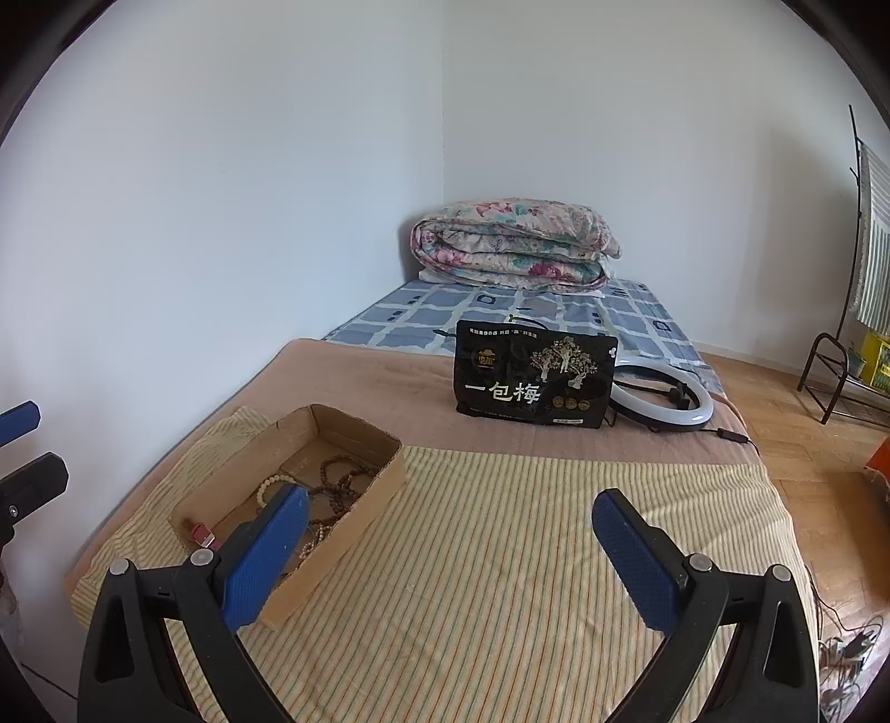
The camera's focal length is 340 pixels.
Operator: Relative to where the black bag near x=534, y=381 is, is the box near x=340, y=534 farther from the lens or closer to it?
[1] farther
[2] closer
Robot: 2
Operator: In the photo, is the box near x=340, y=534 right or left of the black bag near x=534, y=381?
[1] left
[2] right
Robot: 1
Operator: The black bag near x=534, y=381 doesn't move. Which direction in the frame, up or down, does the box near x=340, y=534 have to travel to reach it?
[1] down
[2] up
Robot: 2
